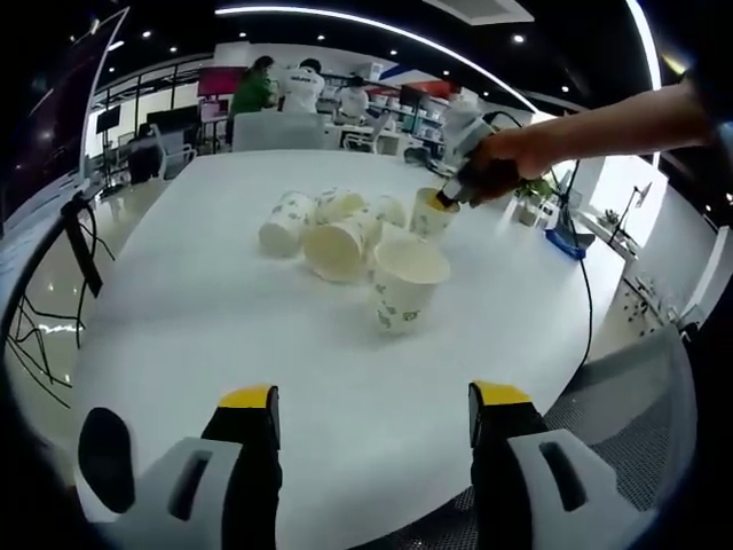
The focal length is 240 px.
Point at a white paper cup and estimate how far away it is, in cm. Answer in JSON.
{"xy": [428, 222], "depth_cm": 36.0}
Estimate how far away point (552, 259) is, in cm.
53.5
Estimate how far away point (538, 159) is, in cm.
22.4
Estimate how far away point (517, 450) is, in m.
0.048
